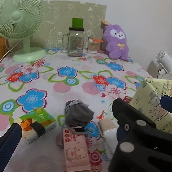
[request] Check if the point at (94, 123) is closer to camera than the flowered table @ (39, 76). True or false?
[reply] true
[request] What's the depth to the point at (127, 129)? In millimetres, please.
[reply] 77 millimetres
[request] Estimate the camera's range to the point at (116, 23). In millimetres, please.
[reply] 634 millimetres
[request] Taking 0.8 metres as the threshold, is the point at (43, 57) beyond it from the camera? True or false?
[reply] false
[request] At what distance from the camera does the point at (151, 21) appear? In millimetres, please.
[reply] 658 millimetres
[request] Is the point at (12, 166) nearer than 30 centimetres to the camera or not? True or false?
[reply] true
